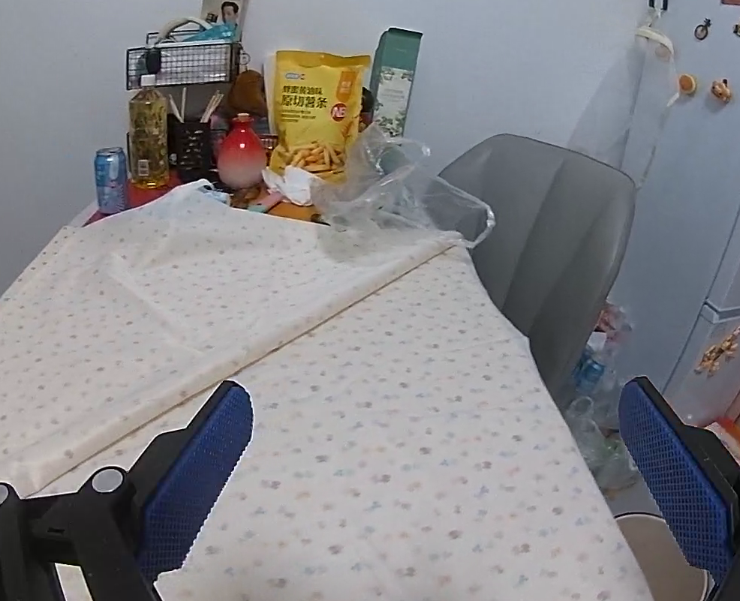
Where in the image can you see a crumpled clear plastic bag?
[403, 193]

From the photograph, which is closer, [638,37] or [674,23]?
[674,23]

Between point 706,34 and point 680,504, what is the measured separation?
1314 mm

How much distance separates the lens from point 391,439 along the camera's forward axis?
1.303ft

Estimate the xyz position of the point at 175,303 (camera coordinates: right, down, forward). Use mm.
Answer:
(-241, 8, 538)

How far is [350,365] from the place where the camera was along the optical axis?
0.481m

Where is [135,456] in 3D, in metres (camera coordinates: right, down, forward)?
(-0.203, 0.135, 0.343)

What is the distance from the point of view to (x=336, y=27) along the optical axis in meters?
0.982

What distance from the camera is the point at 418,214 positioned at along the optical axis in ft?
2.351

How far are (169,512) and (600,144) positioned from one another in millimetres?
1431

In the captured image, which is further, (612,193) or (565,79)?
(565,79)

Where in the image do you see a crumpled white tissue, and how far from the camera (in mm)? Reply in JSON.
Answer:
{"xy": [295, 181], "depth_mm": 884}

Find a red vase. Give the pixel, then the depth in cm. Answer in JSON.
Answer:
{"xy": [243, 152], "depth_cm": 85.9}

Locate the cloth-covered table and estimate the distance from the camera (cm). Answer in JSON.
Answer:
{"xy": [314, 390], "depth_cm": 44.3}

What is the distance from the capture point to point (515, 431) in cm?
41.1

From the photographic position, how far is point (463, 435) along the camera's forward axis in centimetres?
40.5

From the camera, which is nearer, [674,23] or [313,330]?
[313,330]

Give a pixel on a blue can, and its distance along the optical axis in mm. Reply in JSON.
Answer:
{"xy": [109, 178], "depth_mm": 707}

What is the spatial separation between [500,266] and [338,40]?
67.3 cm

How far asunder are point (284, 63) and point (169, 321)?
614mm

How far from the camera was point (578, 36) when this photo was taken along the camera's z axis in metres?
1.047

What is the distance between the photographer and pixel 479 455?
1.264 ft

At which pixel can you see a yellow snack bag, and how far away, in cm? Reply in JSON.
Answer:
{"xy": [317, 111], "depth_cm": 87.6}
